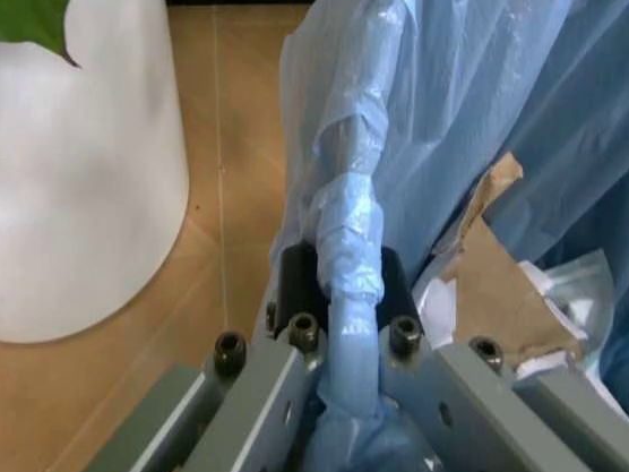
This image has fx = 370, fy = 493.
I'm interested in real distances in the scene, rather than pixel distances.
As the crow flies, the point at column 625, row 341 to the point at column 246, row 229 is 43.8 centimetres.
Along the camera's viewing axis, the point at column 625, row 341 is 20.5 centimetres out.
The camera is separated from the point at column 187, row 208 by 54.6 centimetres.
